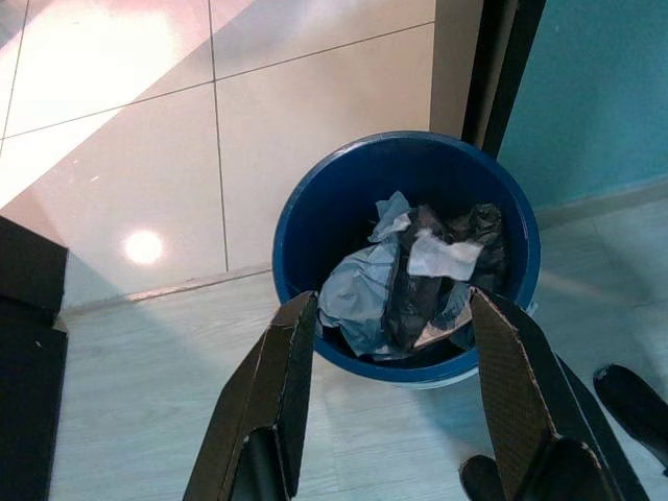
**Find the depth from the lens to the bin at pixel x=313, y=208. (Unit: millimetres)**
540

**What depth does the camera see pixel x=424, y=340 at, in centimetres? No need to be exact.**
56

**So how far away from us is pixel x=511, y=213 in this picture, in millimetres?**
491

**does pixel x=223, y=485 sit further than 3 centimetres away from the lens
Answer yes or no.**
yes

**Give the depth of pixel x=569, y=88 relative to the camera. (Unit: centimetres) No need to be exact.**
45

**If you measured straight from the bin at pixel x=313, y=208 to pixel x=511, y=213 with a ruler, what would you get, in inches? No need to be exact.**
9

